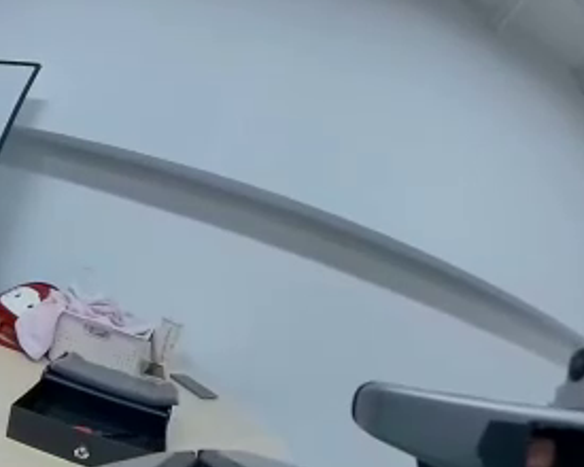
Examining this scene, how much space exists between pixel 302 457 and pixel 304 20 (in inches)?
73.91

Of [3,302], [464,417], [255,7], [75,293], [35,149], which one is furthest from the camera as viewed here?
[255,7]

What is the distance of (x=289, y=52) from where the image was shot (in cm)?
133.8

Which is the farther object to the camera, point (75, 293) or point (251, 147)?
point (251, 147)

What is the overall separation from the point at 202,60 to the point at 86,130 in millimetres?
561

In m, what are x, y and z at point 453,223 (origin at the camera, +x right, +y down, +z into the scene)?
(0.660, -0.050, 1.339)

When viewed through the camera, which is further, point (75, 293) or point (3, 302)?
point (75, 293)

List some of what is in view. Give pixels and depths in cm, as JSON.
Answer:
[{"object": "box", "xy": [83, 417], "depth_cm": 40.6}]

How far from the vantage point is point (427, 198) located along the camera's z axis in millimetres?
1331

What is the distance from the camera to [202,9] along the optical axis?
1.31 meters

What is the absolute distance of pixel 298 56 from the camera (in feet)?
4.40

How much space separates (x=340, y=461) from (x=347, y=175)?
115.3cm

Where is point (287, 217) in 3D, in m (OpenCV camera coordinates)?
(-0.016, -0.064, 1.310)

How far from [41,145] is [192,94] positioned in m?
0.74

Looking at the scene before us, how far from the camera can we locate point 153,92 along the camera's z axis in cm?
118.3

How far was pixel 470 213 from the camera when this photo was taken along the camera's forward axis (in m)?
1.37

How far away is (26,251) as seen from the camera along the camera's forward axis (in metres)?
1.06

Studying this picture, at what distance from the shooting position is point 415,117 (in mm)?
1395
